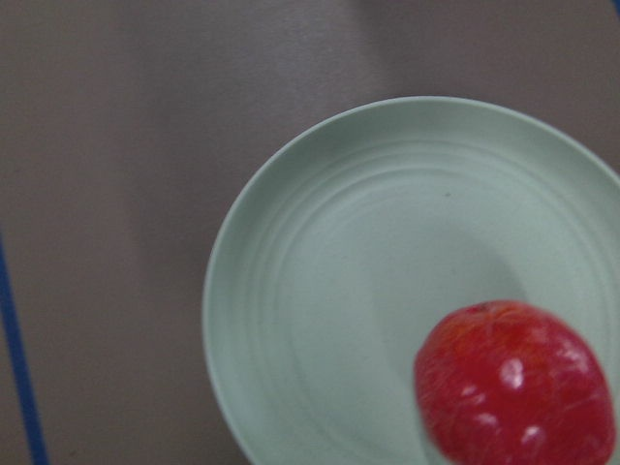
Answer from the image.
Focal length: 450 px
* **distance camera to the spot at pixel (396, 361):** 233 millimeters
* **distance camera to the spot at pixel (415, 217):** 240 millimeters
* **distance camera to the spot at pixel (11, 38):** 281 millimeters
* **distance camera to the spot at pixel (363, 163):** 241 millimeters
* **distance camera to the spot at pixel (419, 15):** 258 millimeters
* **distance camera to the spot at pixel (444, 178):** 240 millimeters
